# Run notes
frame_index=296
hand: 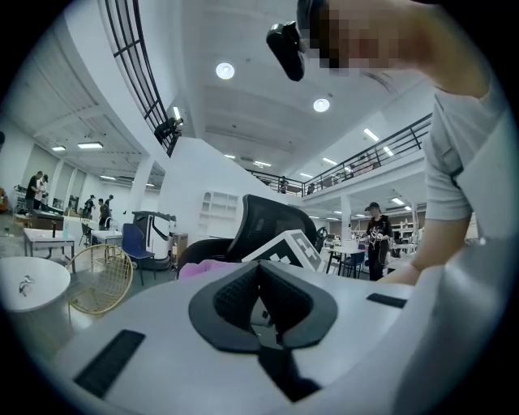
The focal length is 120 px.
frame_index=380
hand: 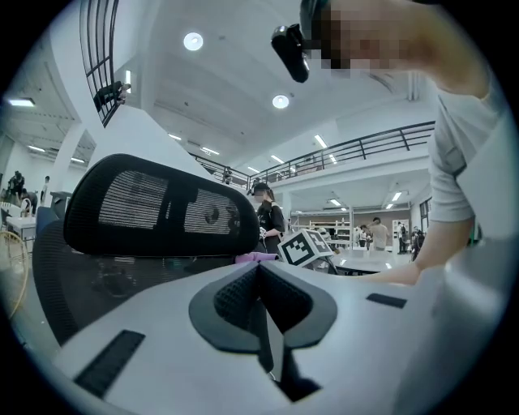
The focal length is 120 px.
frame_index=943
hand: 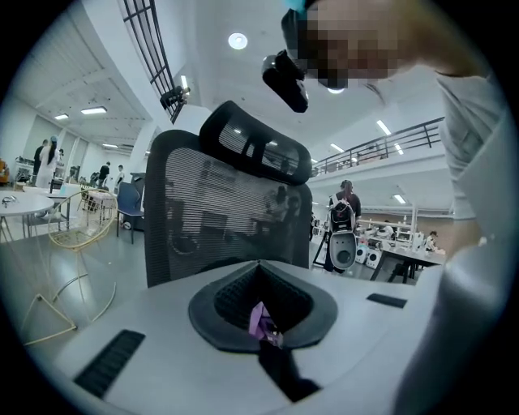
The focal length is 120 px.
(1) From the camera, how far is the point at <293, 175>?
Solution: Approx. 1.2 ft
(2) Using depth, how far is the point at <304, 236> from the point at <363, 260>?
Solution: Approx. 10.6 ft
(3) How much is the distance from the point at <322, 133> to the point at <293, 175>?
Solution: Approx. 21.7 ft
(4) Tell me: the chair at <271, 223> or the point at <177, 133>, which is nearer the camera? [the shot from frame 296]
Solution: The chair at <271, 223>
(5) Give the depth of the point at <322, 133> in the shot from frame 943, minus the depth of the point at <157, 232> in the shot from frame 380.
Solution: 16.4 ft
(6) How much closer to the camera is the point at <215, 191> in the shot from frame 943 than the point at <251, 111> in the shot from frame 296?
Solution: 14.0 ft
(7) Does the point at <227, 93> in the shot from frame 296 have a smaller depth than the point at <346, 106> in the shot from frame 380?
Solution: No
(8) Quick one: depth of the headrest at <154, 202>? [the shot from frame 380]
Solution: Approx. 0.5 ft
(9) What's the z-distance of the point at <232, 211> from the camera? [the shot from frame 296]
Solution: Approx. 10.1 ft
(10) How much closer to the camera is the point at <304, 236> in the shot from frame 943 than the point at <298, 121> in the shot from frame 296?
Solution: 13.6 ft
